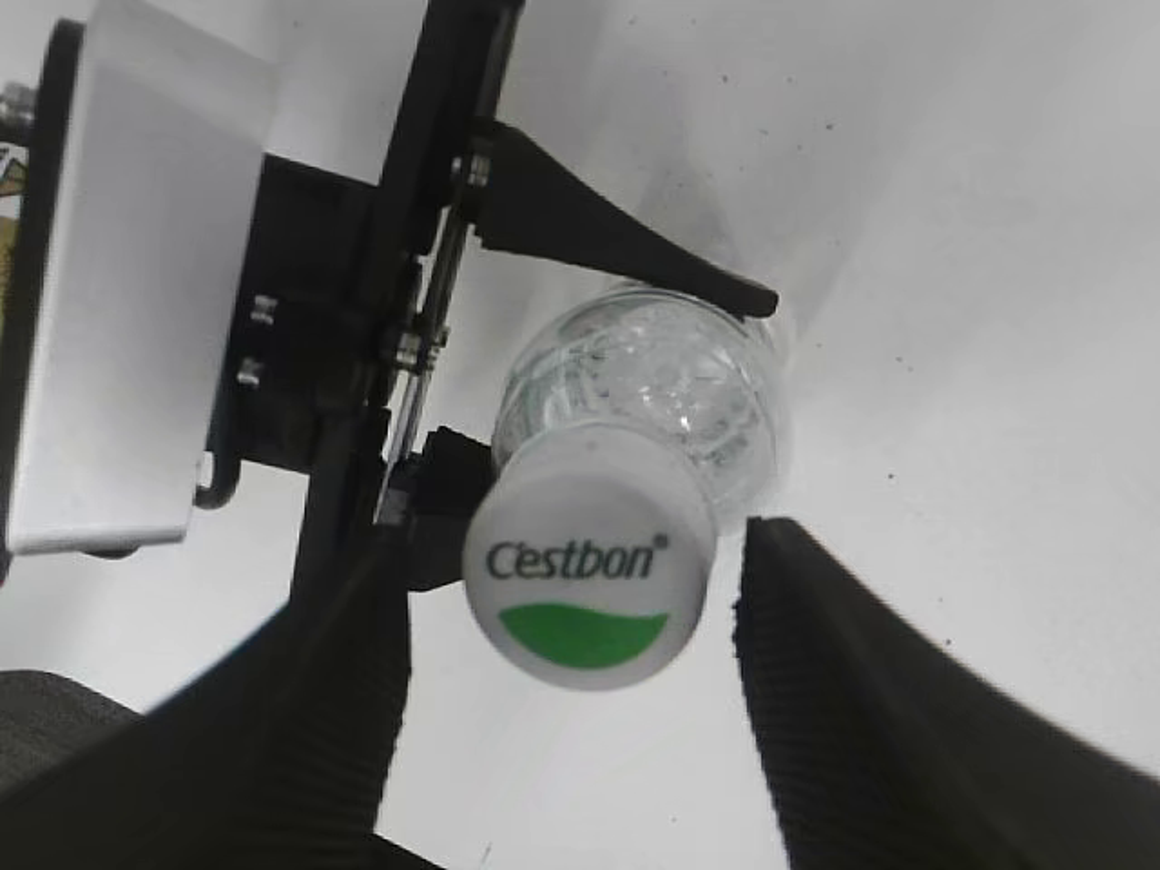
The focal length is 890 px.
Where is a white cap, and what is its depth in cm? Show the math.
Location: (589, 551)
Opposite edges: (533, 675), (651, 440)
Size in the image = √((651 - 533)² + (675 - 440)²) = 263 px
Actual size ≈ 3.2 cm
Distance = focal length × actual size / size in the image = 890 × 3.2 / 263 = 10.8 cm
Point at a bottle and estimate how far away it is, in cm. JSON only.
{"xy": [638, 444], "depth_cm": 11.1}
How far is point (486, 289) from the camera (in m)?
0.28
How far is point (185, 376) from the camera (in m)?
0.11
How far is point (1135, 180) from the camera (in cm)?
24.0
